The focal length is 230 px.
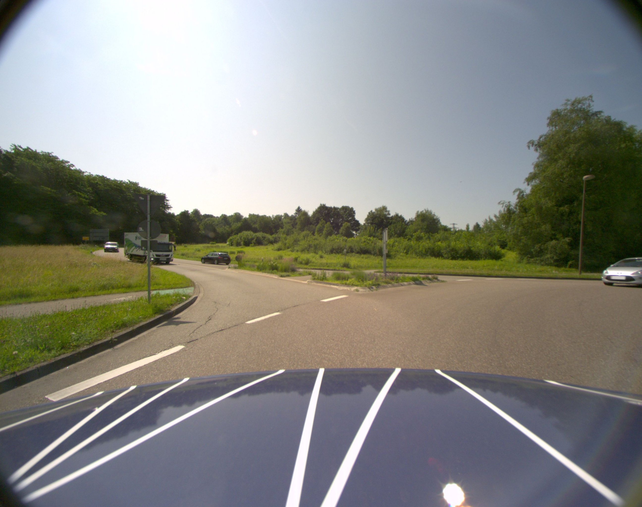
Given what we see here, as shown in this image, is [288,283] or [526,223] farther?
[526,223]

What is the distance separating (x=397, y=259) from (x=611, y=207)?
22679 millimetres

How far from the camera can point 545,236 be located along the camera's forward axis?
26271 mm

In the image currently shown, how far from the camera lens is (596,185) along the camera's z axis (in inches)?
1092

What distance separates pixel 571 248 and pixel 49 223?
95585 mm

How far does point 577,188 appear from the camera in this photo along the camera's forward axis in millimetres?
24354

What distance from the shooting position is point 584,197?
23619 mm

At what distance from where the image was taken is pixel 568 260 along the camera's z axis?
85.2ft

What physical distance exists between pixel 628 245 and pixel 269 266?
1685 inches

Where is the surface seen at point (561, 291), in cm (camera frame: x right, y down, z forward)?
(1039, 152, 979)

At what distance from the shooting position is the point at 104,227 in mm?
61510

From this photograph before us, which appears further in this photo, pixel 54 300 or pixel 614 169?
pixel 614 169

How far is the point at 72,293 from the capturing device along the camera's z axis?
9057 mm

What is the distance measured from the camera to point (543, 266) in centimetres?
2430

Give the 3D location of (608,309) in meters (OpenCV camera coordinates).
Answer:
(7.99, 1.49, 6.29)

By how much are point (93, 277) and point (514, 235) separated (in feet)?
130

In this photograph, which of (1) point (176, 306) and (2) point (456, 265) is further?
(2) point (456, 265)

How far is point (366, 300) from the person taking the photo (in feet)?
27.0

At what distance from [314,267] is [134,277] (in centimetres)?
1594

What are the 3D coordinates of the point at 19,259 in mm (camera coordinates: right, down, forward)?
(-27361, 272, 20382)

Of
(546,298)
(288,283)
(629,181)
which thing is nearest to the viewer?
(546,298)

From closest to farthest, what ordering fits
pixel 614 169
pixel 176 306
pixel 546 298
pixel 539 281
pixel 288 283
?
pixel 176 306
pixel 546 298
pixel 288 283
pixel 539 281
pixel 614 169

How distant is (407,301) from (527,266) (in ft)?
85.4
